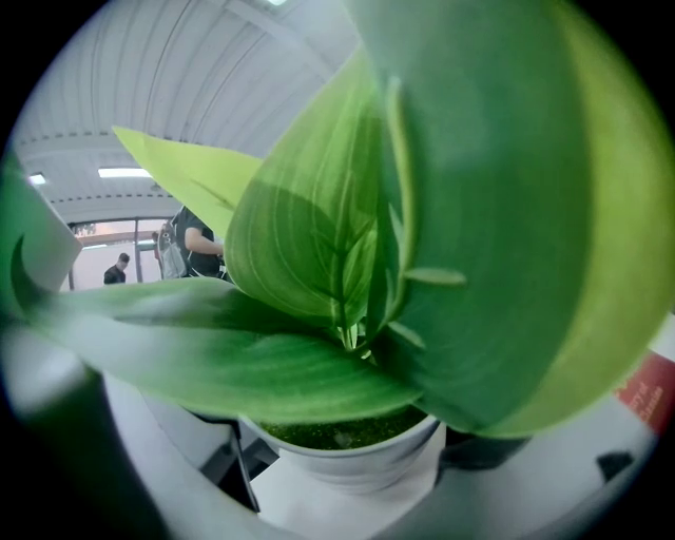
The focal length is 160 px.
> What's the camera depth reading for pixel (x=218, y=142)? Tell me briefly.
Maybe 170 cm.
